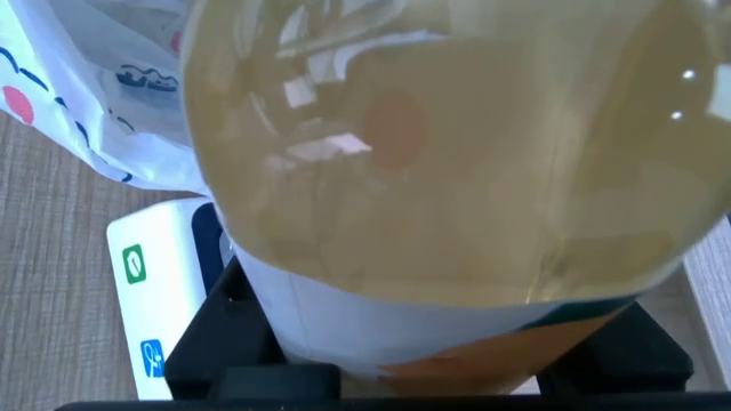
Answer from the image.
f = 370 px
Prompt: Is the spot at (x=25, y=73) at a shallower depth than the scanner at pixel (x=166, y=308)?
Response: yes

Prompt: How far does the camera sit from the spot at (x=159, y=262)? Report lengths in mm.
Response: Looks like 176 mm.

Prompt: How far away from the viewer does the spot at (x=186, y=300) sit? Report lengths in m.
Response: The depth is 0.171 m.

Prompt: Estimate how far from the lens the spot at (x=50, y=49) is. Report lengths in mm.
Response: 129 mm.

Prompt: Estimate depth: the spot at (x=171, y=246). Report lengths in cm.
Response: Close to 17.4 cm.

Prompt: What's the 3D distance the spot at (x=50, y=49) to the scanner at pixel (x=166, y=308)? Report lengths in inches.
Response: It comes to 4.5 in.

